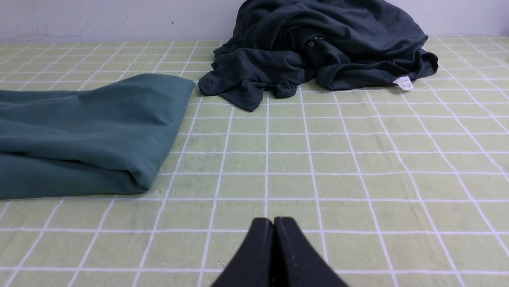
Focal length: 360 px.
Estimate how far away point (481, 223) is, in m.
0.313
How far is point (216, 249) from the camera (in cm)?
29.6
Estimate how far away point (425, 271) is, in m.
0.275
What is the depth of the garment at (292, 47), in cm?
55.1
